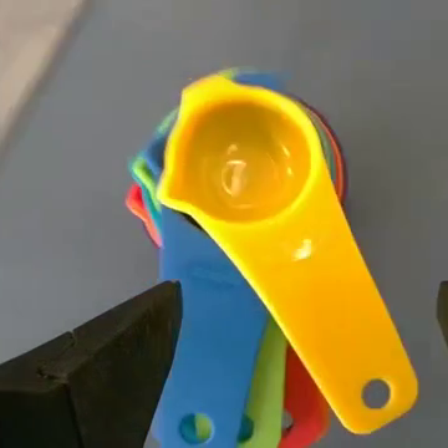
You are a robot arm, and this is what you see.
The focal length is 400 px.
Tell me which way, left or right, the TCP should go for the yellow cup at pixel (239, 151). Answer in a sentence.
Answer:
To grasp the yellow cup at pixel (239, 151), the jaws have to slide left.
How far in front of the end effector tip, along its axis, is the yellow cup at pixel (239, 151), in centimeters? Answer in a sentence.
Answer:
The along-axis distance from the fingertips to the yellow cup at pixel (239, 151) works out to 4.6 cm.
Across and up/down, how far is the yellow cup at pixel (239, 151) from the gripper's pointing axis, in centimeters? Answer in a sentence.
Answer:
The sideways and vertical offset from the gripper's axis to the yellow cup at pixel (239, 151) is 2.3 cm left and 3.2 cm up.
